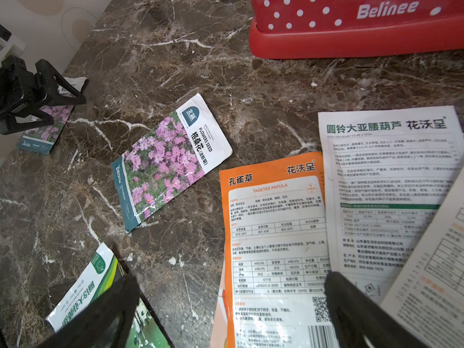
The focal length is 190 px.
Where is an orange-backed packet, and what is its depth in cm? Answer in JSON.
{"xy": [273, 193], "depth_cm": 19.5}
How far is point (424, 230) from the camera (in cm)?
15.1
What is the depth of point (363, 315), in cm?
6.8
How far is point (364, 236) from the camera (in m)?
0.163
